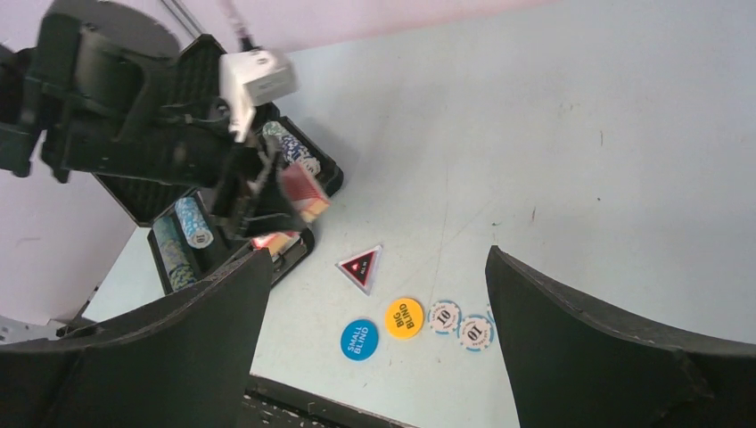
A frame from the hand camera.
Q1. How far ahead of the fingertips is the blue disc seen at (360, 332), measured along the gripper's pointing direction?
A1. 10.8 centimetres.

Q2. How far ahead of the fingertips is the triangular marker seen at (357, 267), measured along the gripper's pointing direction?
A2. 20.0 centimetres.

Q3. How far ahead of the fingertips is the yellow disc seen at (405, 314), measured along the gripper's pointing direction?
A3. 12.1 centimetres.

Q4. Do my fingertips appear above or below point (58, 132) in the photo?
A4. The fingertips appear below point (58, 132) in the photo.

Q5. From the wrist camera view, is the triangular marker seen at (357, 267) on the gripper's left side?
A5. Yes.

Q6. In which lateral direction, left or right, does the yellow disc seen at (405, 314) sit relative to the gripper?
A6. That's right.

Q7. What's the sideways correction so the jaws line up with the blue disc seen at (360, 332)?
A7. My estimate is 2.4 centimetres left.

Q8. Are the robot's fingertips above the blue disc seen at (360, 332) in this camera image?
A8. Yes.

